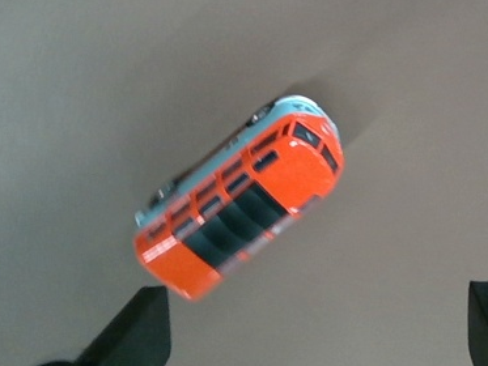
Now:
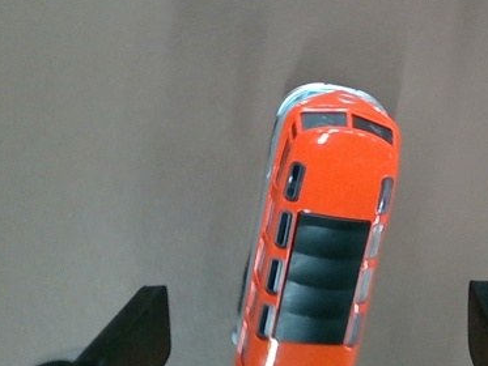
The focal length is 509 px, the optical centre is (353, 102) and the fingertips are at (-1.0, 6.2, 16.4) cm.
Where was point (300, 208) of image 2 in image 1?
[256, 178]
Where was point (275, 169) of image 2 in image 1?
[255, 142]
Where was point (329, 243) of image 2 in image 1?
[256, 209]
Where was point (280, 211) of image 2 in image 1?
[243, 170]
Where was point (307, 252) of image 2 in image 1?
[241, 205]
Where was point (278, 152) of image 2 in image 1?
[264, 133]
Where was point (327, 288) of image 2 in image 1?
[234, 232]
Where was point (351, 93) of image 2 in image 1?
[329, 124]
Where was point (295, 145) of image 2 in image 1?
[280, 140]
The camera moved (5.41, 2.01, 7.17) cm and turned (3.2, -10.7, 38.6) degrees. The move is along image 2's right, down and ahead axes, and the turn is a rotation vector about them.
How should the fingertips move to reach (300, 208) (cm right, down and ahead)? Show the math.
Same point in image 1: (256, 178)
Lens distortion: small
With the camera's turn undone = (256, 178) rotated by (-3.2, 10.7, -38.6) degrees = (423, 218)
Parallax in x = 423 - 300 = 123 px
Pixels from centre = 423 - 353 = 70 px
Depth = (focal length · move right - pixels from centre · move ahead) / parallax = (509 · 5.41 - 70 · 7.17) / 123 = (2753.69 - 501.9) / 123 = 2251.79 / 123 = 18.3 cm
Right of the camera = (x - centre x) · depth / focal length = (300 - 353) · 18.3 / 509 = -1.9 cm
Down from the camera = (y - centre y) · depth / focal length = (208 - 102) · 18.3 / 509 = 3.8 cm
Offset = (right, down, depth) - fingertips = (-1.9, 3.8, 18.3) - (-1.0, 6.2, 16.4) = (-0.9, -2.4, 1.9) cm
Is that point where the fingertips would close? no
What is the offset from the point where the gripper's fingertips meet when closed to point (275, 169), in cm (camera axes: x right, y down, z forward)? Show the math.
Same point in image 1: (255, 142)
Lens distortion: small
With the camera's turn undone = (255, 142) rotated by (-3.2, 10.7, -38.6) degrees = (399, 190)
Parallax in x = 399 - 275 = 124 px
Pixels from centre = 399 - 353 = 46 px
Depth = (focal length · move right - pixels from centre · move ahead) / parallax = (509 · 5.41 - 46 · 7.17) / 124 = (2753.69 - 329.82) / 124 = 2423.87 / 124 = 19.5 cm
Right of the camera = (x - centre x) · depth / focal length = (275 - 353) · 19.5 / 509 = -3.0 cm
Down from the camera = (y - centre y) · depth / focal length = (169 - 102) · 19.5 / 509 = 2.6 cm
Offset = (right, down, depth) - fingertips = (-3.0, 2.6, 19.5) - (-1.0, 6.2, 16.4) = (-2.0, -3.6, 3.1) cm
Is that point where the fingertips would close? no
